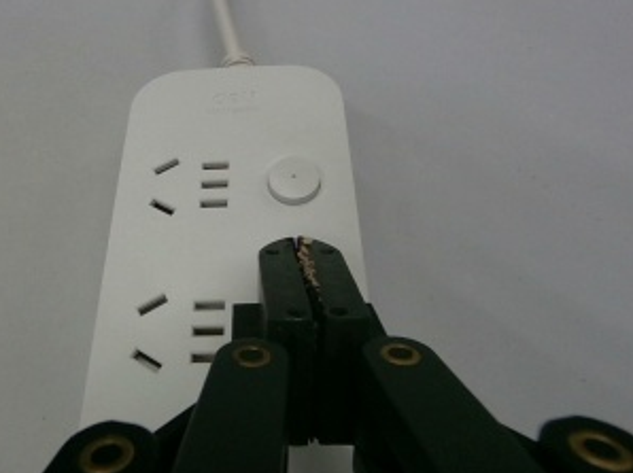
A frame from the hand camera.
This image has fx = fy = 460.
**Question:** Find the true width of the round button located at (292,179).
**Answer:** 1.4 centimetres

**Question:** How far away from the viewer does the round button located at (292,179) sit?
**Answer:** 12.3 centimetres

